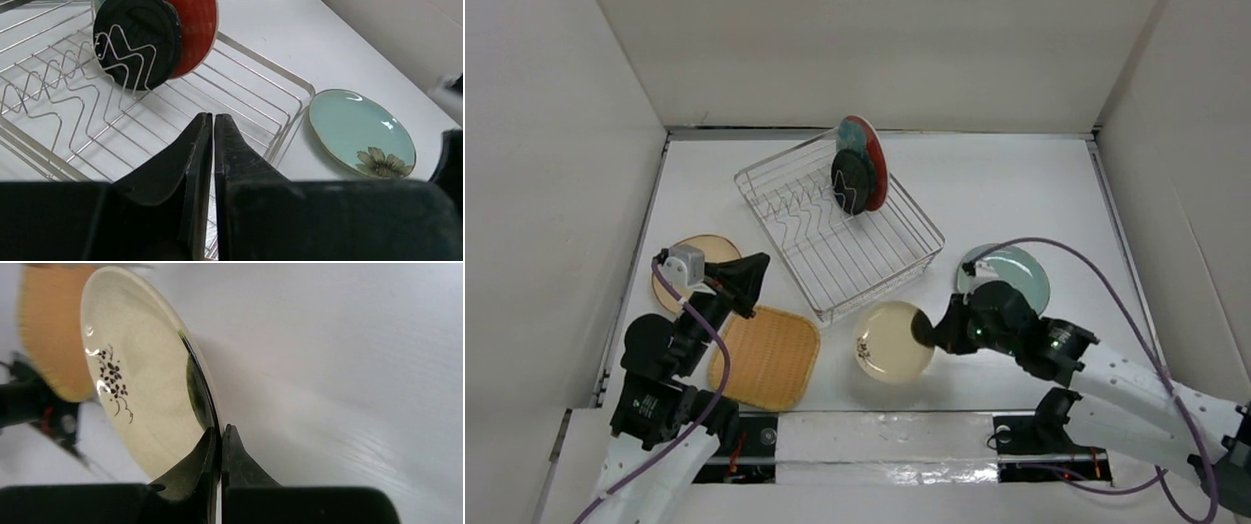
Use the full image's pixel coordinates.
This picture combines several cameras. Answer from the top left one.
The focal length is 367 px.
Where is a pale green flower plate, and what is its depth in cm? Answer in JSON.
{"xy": [362, 132], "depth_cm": 63.7}
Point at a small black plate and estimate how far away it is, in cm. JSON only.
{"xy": [138, 39], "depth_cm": 52.3}
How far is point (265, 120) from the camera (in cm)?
60.2
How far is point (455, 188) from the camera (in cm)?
35.3
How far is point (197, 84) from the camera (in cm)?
61.8
